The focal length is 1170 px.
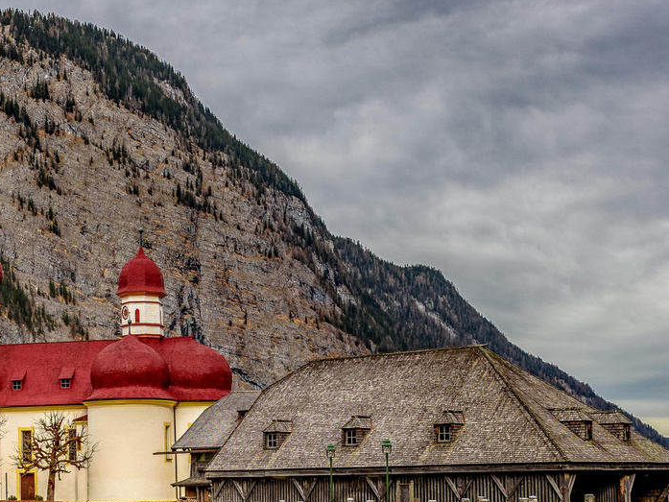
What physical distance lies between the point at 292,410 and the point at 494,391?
11.5 metres

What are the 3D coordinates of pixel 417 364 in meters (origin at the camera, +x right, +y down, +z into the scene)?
(4.42, 6.22, 63.95)

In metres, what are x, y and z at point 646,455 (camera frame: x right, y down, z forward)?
(15.83, 10.53, 60.92)

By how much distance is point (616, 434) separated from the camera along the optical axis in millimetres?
61777

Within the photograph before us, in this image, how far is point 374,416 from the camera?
2378 inches

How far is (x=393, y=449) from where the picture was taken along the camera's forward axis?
57.3 meters

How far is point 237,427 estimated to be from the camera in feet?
210

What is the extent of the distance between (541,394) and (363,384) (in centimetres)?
939

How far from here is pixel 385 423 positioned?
59496 mm

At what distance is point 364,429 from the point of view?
59.6m

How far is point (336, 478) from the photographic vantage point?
2272 inches

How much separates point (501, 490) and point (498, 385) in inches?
255

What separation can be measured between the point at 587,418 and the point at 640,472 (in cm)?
486

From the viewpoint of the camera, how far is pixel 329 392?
211 feet

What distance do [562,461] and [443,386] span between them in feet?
31.5

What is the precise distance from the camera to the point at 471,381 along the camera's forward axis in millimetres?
60215

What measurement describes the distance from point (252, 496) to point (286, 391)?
325 inches

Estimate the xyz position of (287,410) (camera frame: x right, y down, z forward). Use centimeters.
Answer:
(-259, 879, 6381)
